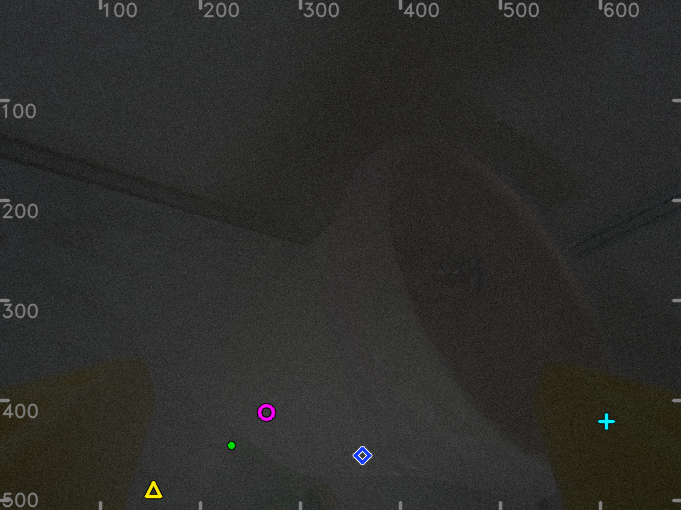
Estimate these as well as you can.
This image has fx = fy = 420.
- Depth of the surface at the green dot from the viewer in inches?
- about 16.8 inches
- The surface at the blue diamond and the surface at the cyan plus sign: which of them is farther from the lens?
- the surface at the blue diamond
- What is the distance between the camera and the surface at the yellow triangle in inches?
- about 14.5 inches
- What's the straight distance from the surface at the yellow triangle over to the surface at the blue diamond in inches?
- about 8.0 inches
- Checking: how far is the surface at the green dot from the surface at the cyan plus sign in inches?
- about 16.8 inches
